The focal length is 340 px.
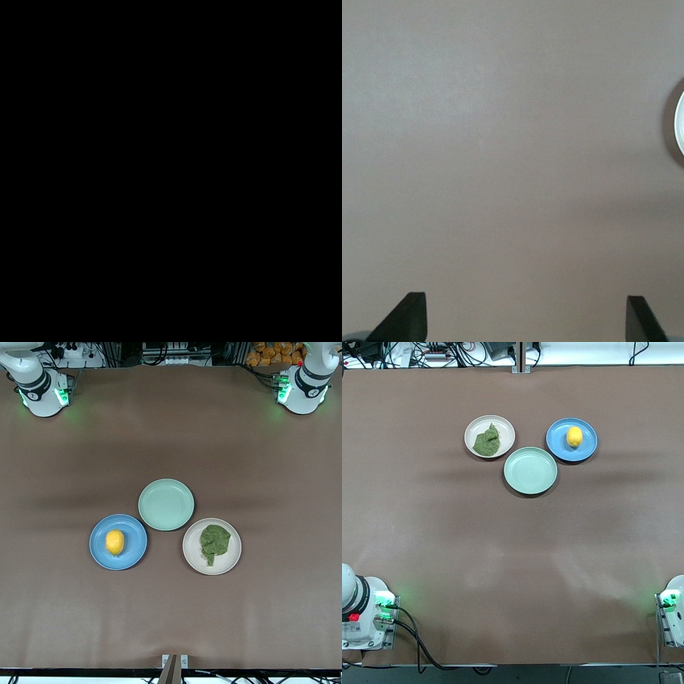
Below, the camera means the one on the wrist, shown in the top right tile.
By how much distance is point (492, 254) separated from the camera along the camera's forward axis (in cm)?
63.8

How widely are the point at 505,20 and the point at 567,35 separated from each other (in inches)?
4.17

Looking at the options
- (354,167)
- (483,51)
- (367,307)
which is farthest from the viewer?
(367,307)

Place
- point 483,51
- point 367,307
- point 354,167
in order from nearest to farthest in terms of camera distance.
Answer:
1. point 483,51
2. point 354,167
3. point 367,307

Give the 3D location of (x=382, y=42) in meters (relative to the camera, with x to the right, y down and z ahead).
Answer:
(-0.216, -0.213, 0.595)

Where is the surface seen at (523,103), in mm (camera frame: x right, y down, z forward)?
(19, -115, 592)

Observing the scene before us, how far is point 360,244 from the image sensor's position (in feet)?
2.146

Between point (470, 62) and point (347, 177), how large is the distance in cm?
29.9

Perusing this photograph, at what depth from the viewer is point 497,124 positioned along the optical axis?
0.601 metres

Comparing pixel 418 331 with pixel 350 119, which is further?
pixel 350 119

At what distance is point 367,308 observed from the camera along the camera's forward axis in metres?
0.674

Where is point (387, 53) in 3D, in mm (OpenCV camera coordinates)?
(-208, -196, 597)

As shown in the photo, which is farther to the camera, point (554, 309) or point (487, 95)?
point (554, 309)

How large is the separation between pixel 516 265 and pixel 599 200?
0.651ft

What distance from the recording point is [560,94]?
58.5 centimetres

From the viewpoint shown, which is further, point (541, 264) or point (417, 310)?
point (541, 264)

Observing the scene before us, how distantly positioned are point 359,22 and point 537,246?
486 mm

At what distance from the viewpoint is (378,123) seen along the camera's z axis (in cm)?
61.6

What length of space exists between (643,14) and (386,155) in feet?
1.648

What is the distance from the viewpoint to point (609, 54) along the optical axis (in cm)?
56.8

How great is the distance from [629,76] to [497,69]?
225 mm

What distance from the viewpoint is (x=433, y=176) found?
624 millimetres

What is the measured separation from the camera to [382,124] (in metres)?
0.616
